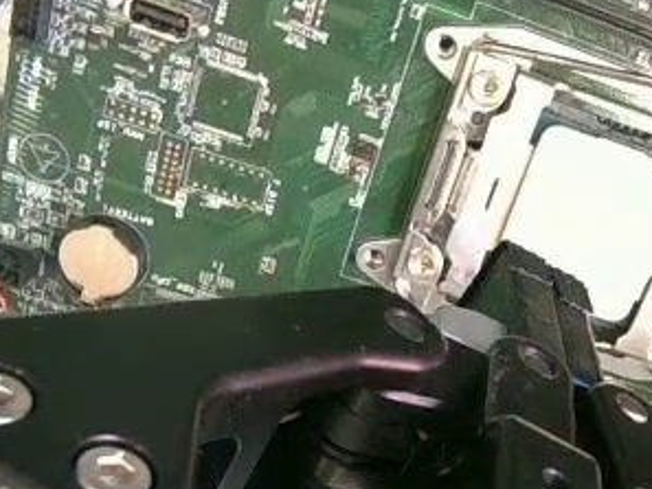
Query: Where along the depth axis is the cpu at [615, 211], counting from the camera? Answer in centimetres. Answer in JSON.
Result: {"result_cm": 20.9}
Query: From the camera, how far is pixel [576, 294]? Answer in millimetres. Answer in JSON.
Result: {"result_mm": 162}
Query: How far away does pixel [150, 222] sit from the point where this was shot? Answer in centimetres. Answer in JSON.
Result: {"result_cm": 23.7}
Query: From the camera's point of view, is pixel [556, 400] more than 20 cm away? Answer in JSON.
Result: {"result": false}
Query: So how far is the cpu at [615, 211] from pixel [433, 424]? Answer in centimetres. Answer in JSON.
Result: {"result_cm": 11.7}
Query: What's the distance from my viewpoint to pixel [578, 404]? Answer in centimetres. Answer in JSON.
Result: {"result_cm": 12.6}
